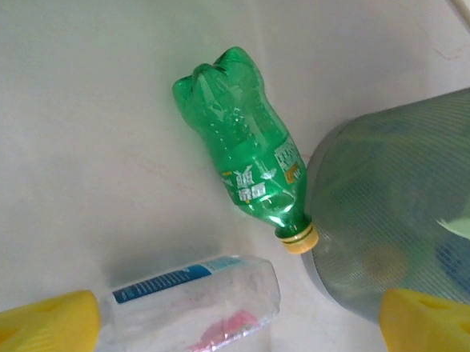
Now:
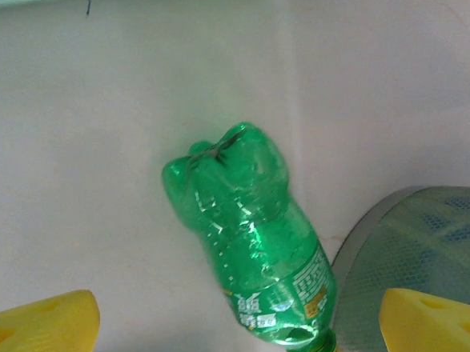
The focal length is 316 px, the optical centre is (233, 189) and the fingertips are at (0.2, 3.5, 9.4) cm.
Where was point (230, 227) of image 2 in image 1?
[227, 115]
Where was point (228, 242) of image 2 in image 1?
[226, 127]
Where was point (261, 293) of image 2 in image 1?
[253, 165]
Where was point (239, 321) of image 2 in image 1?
[238, 200]
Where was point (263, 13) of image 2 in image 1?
out of view
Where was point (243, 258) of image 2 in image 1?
[238, 139]
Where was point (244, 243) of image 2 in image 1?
[238, 126]
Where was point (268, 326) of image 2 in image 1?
[260, 196]
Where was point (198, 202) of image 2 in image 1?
[203, 99]
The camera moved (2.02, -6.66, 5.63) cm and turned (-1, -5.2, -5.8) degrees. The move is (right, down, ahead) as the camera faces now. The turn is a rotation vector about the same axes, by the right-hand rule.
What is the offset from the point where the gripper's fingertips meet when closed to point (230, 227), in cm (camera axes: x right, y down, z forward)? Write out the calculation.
Same point in image 1: (227, 115)
Lens distortion: small
Corrected for the turn = (227, 115) rotated by (1, 5.2, 5.8) degrees = (264, 110)
Parallax in y = 110 - 227 = -117 px
Pixels from centre = 110 - 189 = -79 px
Depth = (focal length · move down - pixels from centre · move ahead) / parallax = (316 · (-6.66) - (-79) · 5.63) / (-117) = (-2104.56 - (-444.77)) / (-117) = -1659.79 / (-117) = 14.2 cm
Right of the camera = (x - centre x) · depth / focal length = (230 - 233) · 14.2 / 316 = -0.1 cm
Down from the camera = (y - centre y) · depth / focal length = (227 - 189) · 14.2 / 316 = 1.7 cm
Offset = (right, down, depth) - fingertips = (-0.1, 1.7, 14.2) - (0.2, 3.5, 9.4) = (-0.3, -1.8, 4.8) cm
Between the fingers? no
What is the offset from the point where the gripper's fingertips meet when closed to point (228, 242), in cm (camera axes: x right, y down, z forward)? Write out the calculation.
Same point in image 1: (226, 127)
Lens distortion: small
Corrected for the turn = (226, 127) rotated by (1, 5.2, 5.8) degrees = (261, 122)
Parallax in y = 122 - 242 = -120 px
Pixels from centre = 122 - 189 = -67 px
Depth = (focal length · move down - pixels from centre · move ahead) / parallax = (316 · (-6.66) - (-67) · 5.63) / (-120) = (-2104.56 - (-377.21)) / (-120) = -1727.35 / (-120) = 14.4 cm
Right of the camera = (x - centre x) · depth / focal length = (228 - 233) · 14.4 / 316 = -0.2 cm
Down from the camera = (y - centre y) · depth / focal length = (242 - 189) · 14.4 / 316 = 2.4 cm
Offset = (right, down, depth) - fingertips = (-0.2, 2.4, 14.4) - (0.2, 3.5, 9.4) = (-0.4, -1.1, 5.0) cm
Between the fingers? no
